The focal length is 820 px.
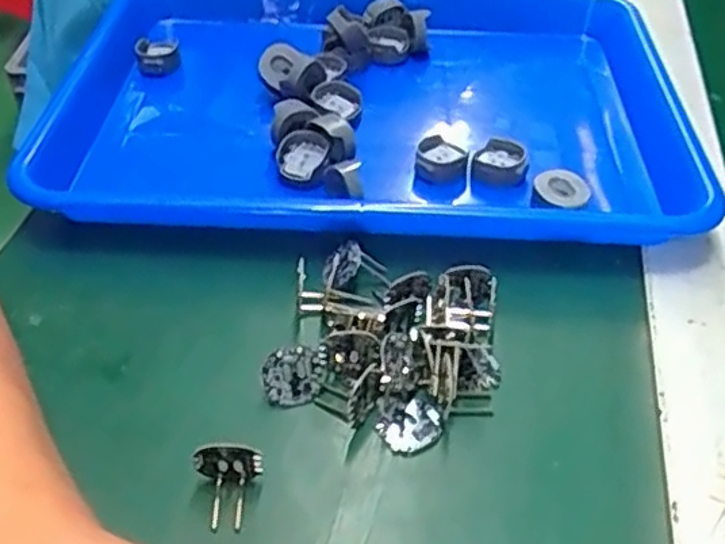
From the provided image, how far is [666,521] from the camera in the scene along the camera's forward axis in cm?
28.3

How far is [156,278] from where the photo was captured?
0.370 meters

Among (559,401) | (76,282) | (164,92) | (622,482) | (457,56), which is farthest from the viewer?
(457,56)

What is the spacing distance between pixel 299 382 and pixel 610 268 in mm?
164

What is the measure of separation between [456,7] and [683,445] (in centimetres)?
35.3

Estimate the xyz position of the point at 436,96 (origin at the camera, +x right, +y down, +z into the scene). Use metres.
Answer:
(0.044, -0.106, 0.496)

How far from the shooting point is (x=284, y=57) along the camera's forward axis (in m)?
0.465

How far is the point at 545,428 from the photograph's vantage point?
31.5 centimetres

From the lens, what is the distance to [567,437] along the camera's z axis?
311 mm

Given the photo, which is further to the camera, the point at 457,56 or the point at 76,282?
the point at 457,56

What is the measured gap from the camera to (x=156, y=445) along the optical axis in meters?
0.306

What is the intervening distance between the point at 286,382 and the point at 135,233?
0.125 metres

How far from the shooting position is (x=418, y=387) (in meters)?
0.322

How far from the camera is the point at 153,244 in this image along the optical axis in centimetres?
38.8

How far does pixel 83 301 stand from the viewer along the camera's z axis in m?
0.359

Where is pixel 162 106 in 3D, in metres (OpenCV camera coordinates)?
(-0.127, -0.105, 0.523)

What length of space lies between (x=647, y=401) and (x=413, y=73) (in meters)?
0.269

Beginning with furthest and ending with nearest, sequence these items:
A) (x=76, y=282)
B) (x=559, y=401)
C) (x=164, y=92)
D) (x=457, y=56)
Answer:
1. (x=457, y=56)
2. (x=164, y=92)
3. (x=76, y=282)
4. (x=559, y=401)

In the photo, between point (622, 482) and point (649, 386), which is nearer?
point (622, 482)

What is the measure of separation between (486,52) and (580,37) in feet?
0.206

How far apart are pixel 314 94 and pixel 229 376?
201mm

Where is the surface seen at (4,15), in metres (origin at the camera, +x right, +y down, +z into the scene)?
(-0.967, -0.692, 2.220)
